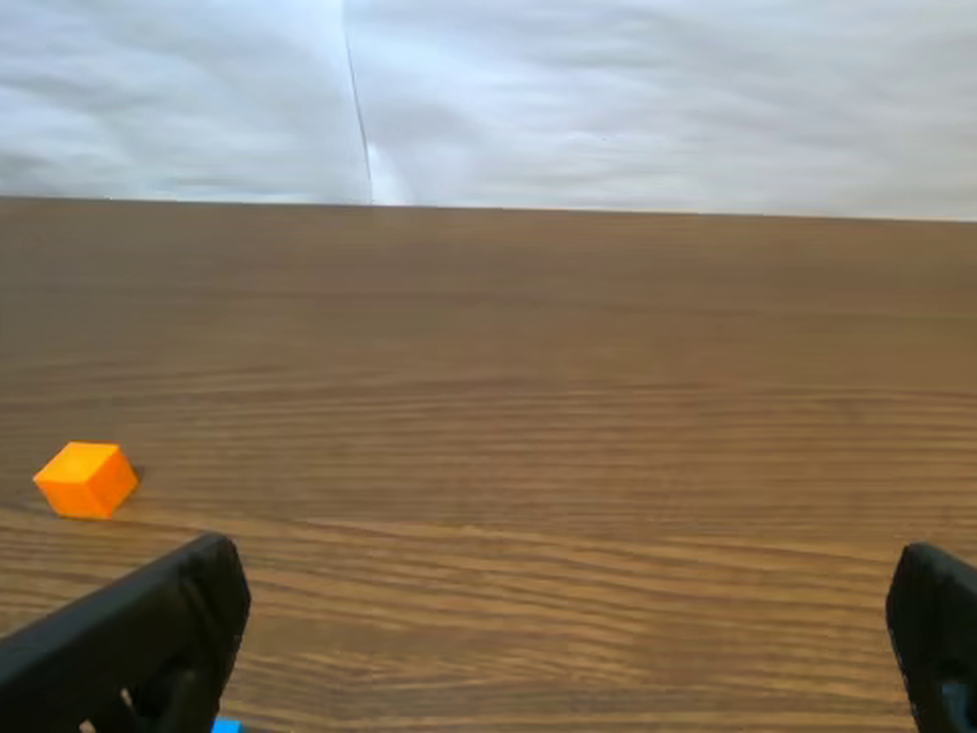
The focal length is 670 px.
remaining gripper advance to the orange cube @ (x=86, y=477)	17.8 cm
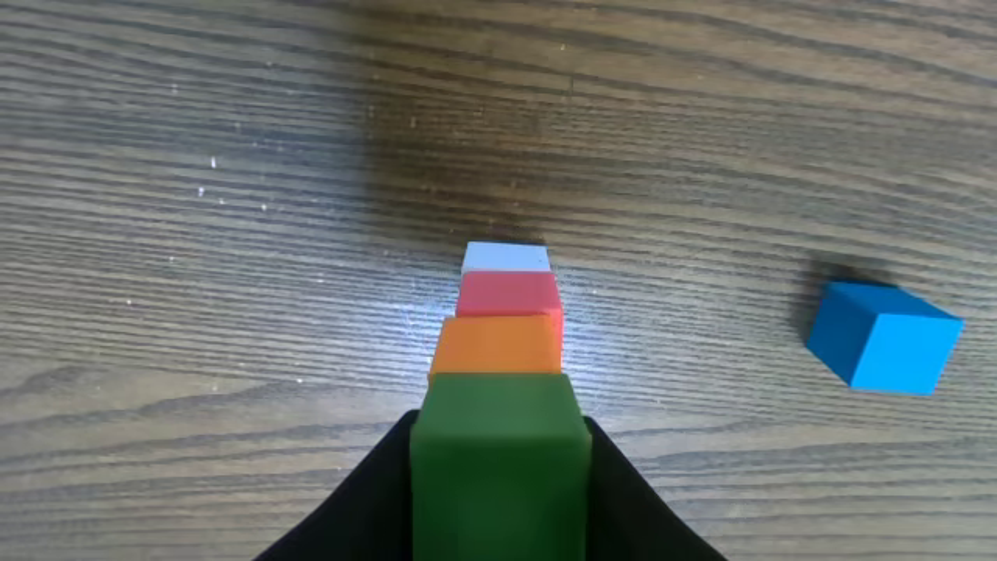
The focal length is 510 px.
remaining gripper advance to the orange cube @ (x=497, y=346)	1.4 cm
